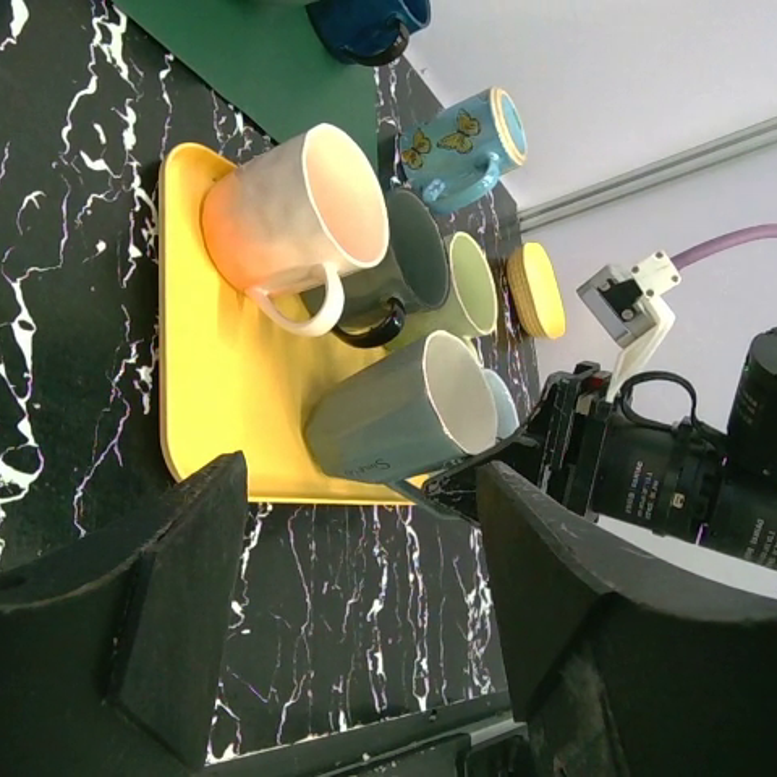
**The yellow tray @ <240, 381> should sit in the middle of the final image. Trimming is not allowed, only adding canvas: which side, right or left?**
left

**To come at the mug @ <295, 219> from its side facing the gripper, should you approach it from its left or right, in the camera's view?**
right

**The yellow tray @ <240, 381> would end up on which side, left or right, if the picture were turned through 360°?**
left

